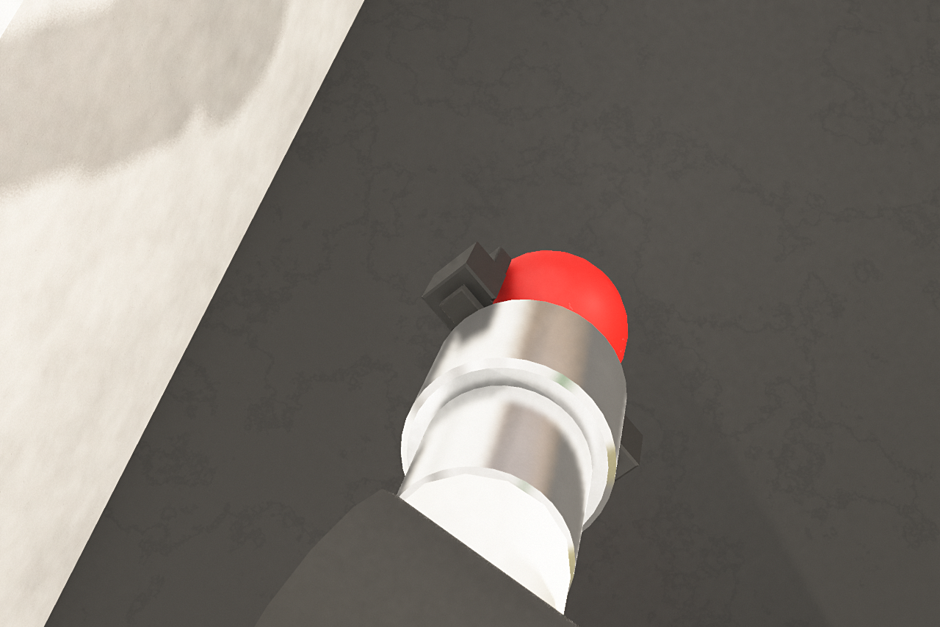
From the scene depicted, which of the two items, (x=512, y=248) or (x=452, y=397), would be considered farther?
(x=512, y=248)

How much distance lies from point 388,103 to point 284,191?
9.7 centimetres

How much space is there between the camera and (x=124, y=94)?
0.728 m

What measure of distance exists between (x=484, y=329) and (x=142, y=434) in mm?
468

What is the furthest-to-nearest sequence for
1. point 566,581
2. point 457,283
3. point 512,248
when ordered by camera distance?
1. point 512,248
2. point 457,283
3. point 566,581

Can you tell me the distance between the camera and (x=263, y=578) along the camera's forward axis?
0.886 metres

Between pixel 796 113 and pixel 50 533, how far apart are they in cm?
56.4

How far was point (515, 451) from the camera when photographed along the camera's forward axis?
0.435 m

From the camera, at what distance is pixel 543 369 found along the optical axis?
0.479m

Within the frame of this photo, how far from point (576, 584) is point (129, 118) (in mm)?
382

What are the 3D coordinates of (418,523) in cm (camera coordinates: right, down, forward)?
(-1.3, 5.3, 36.3)

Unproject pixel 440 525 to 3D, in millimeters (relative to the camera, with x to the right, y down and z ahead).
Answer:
(-8, 57, 393)

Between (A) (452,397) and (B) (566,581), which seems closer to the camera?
(B) (566,581)

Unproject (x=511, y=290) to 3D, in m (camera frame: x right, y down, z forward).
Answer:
(0.017, -0.009, 0.583)

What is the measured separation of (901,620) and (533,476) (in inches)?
20.53

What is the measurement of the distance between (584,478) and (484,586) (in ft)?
0.387

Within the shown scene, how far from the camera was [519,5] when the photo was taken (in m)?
1.044

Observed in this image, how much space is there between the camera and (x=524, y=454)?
436 mm

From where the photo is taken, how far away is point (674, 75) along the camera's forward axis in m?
1.019

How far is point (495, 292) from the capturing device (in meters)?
0.549

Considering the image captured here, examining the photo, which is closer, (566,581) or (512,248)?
(566,581)

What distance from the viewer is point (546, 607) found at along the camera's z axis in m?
0.357

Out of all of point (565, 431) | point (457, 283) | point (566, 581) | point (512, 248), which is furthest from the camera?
point (512, 248)
